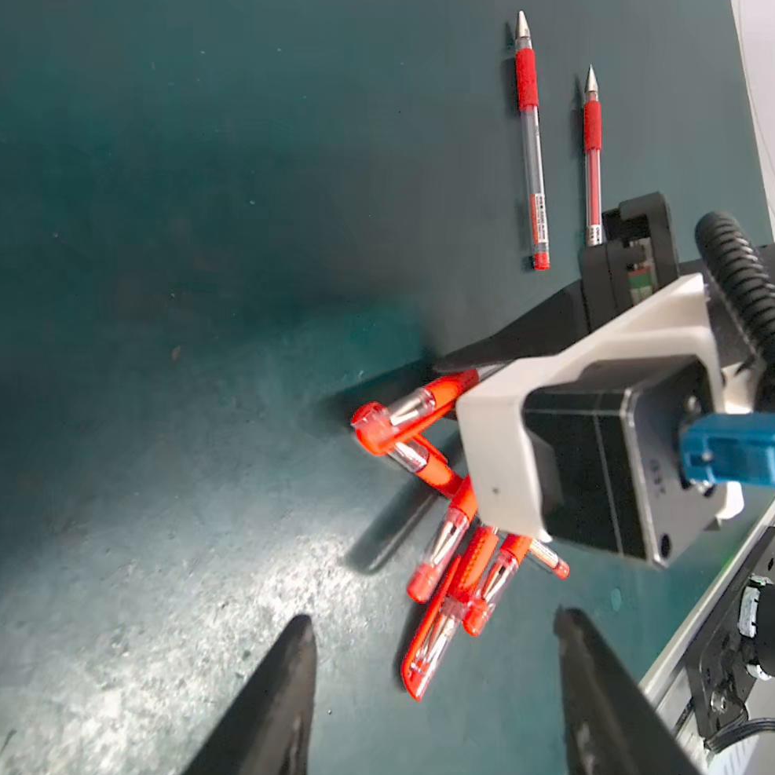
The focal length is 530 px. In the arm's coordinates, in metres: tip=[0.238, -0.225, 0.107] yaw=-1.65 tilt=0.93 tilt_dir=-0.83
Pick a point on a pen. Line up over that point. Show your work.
Pen: pixel (525, 41)
Where the gripper would land: (226, 555)
Gap right in the picture ≈ 0.144 m
Gap up in the picture ≈ 0.236 m
Picture right, in the arm's axes = (cos(yaw), sin(yaw)) = (cos(-1.65), sin(-1.65)) = (-0.079, -0.997)
Picture up, in the arm's axes = (-sin(yaw), cos(yaw)) = (0.997, -0.079)
Move = gap right * picture right + gap up * picture up = 0.144 * (-0.079, -0.997) + 0.236 * (0.997, -0.079) = (0.224, -0.162) m
New position = tip + move = (0.238, -0.225) + (0.224, -0.162) = (0.462, -0.387) m
Length of the move = sqrt(0.224^2 + (-0.162)^2) = 0.276 m
Lined up before the move (within 0.02 m)? 0.276 >= 0.02, so no
